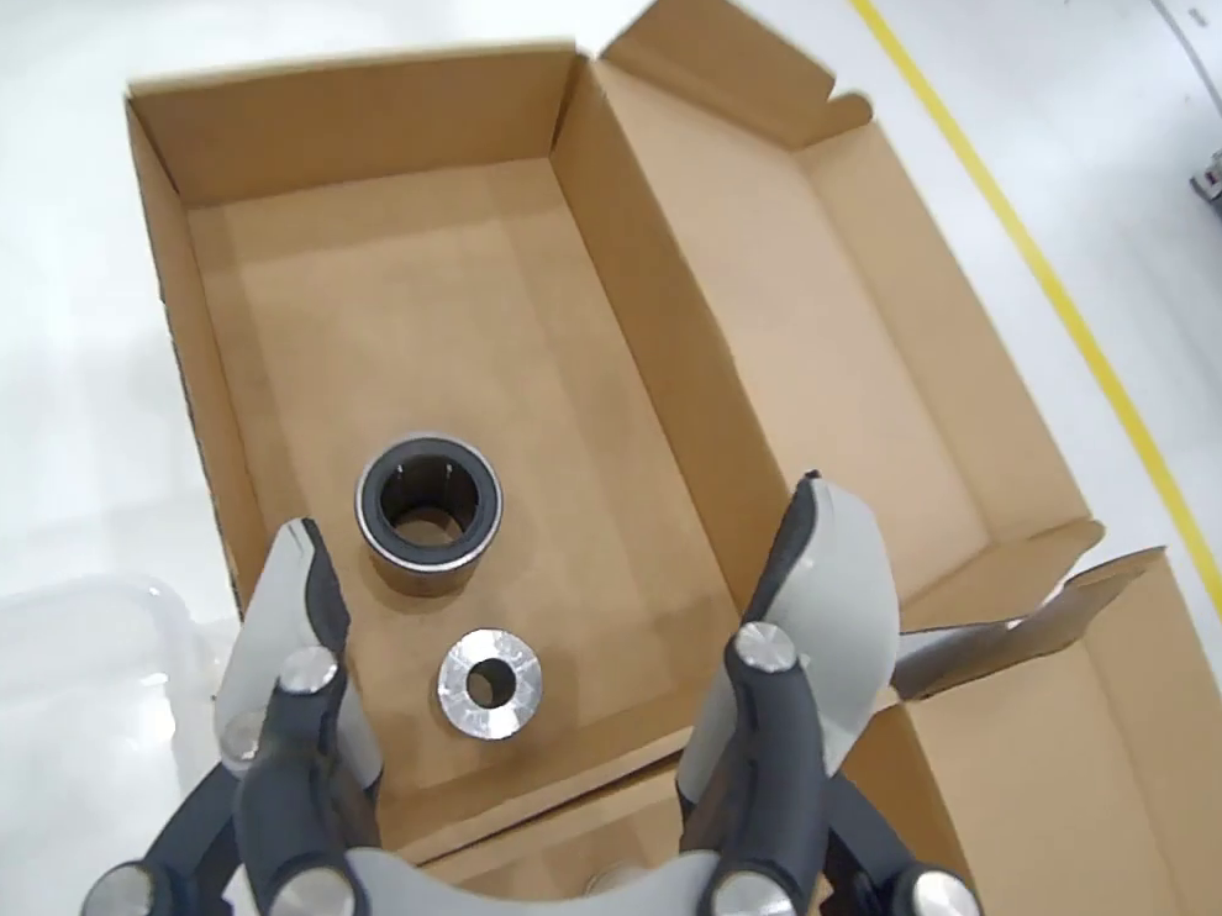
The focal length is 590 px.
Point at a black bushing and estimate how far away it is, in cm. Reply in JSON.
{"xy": [431, 509], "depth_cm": 25.6}
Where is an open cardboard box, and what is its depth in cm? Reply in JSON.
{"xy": [346, 129], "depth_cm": 28.3}
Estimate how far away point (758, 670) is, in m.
0.083
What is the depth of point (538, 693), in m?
0.248
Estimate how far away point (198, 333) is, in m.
0.243
